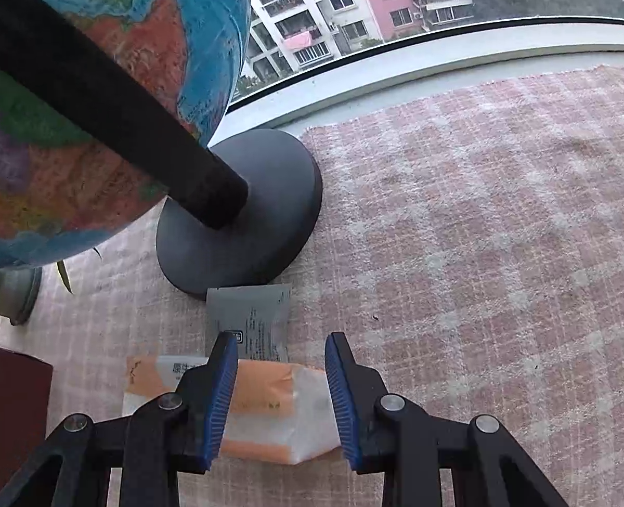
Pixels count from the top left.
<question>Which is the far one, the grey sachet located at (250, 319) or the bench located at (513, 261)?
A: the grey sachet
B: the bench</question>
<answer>A</answer>
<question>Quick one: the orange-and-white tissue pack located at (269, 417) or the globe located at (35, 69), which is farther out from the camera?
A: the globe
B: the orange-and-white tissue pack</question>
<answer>B</answer>
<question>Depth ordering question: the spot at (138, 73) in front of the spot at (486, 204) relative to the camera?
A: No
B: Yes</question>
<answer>B</answer>
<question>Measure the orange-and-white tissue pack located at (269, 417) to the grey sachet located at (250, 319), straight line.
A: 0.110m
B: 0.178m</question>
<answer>A</answer>
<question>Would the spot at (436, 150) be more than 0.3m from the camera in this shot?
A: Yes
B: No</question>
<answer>B</answer>
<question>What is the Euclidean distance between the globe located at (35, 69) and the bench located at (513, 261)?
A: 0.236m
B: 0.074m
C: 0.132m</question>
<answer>A</answer>
